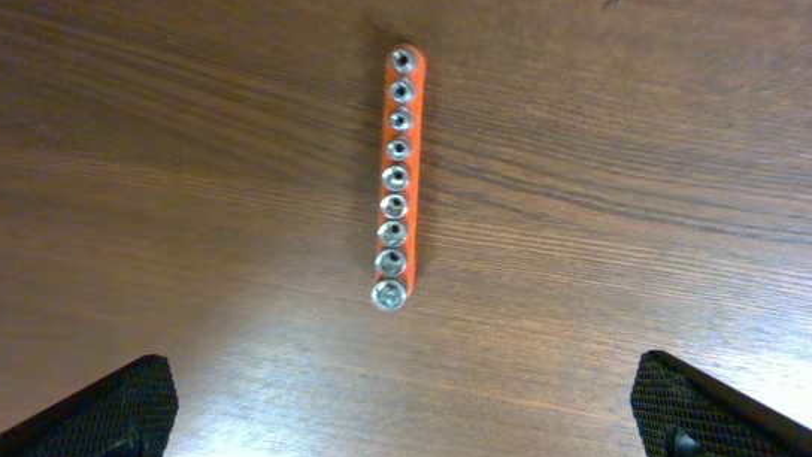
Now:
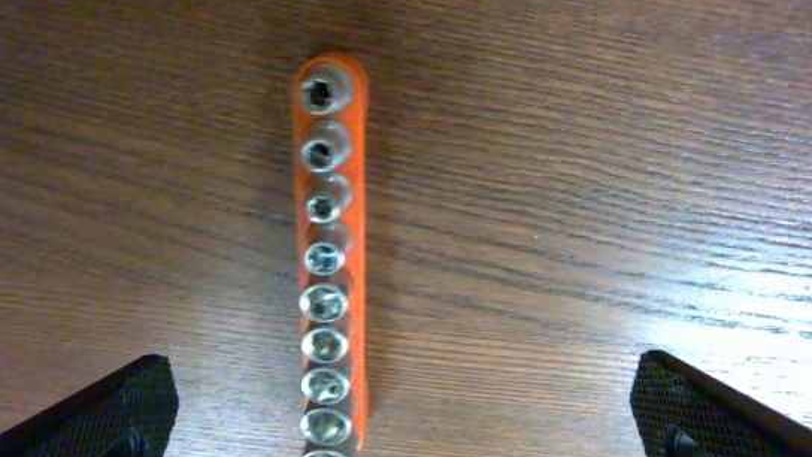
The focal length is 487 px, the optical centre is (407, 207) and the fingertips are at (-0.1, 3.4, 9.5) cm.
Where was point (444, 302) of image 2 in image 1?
[465, 197]
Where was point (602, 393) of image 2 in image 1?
[566, 267]
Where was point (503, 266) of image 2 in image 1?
[502, 174]
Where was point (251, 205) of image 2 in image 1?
[352, 131]
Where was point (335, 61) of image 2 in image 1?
[410, 47]
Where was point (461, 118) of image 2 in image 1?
[477, 82]
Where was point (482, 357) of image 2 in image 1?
[489, 237]
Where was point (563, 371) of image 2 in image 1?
[540, 249]
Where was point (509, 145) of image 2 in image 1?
[503, 98]
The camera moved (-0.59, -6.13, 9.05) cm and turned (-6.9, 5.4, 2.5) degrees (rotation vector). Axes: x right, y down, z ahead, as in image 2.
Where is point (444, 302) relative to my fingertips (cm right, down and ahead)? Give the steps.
Match in image 1: (465, 197)
Lens distortion: small
With the camera's turn undone = (465, 197) rotated by (6.9, -5.4, -2.5) degrees = (417, 137)
Parallax in y = 137 - 302 = -165 px
Pixels from centre = 137 - 207 = -70 px
Depth = (focal length * move down - pixels from centre * move ahead) / parallax = (487 * (-6.13) - (-70) * 9.05) / (-165) = (-2985.31 - (-633.5)) / (-165) = -2351.81 / (-165) = 14.3 cm
Right of the camera = (x - centre x) * depth / focal length = (444 - 407) * 14.3 / 487 = 1.1 cm
Down from the camera = (y - centre y) * depth / focal length = (302 - 207) * 14.3 / 487 = 2.8 cm
Offset = (right, down, depth) - fingertips = (1.1, 2.8, 14.3) - (-0.1, 3.4, 9.5) = (1.2, -0.6, 4.8) cm
Would the fingertips close on that exact spot? no
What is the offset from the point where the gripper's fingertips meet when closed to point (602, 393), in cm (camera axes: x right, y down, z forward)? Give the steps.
Match in image 1: (566, 267)
Lens distortion: small
With the camera's turn undone = (566, 267) rotated by (6.9, -5.4, -2.5) degrees = (517, 201)
Parallax in y = 201 - 393 = -192 px
Pixels from centre = 201 - 207 = -6 px
Depth = (focal length * move down - pixels from centre * move ahead) / parallax = (487 * (-6.13) - (-6) * 9.05) / (-192) = (-2985.31 - (-54.3)) / (-192) = -2931.01 / (-192) = 15.3 cm
Right of the camera = (x - centre x) * depth / focal length = (602 - 407) * 15.3 / 487 = 6.1 cm
Down from the camera = (y - centre y) * depth / focal length = (393 - 207) * 15.3 / 487 = 5.8 cm
Offset = (right, down, depth) - fingertips = (6.1, 5.8, 15.3) - (-0.1, 3.4, 9.5) = (6.2, 2.4, 5.8) cm
Would the fingertips close on that exact spot? no
